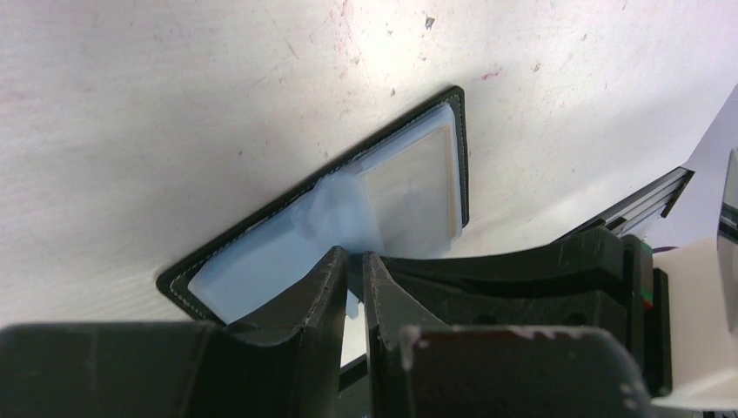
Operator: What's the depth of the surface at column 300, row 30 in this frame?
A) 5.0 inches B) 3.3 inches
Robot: A
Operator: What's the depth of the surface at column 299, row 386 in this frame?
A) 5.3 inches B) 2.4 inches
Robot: B
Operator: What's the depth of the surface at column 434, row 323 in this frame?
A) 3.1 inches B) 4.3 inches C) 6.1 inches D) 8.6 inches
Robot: A
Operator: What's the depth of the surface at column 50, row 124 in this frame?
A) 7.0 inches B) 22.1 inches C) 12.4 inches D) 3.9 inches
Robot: D
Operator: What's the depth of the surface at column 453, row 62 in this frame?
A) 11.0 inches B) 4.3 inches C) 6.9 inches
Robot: C
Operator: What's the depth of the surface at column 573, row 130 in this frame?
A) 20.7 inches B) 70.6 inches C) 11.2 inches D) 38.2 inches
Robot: C
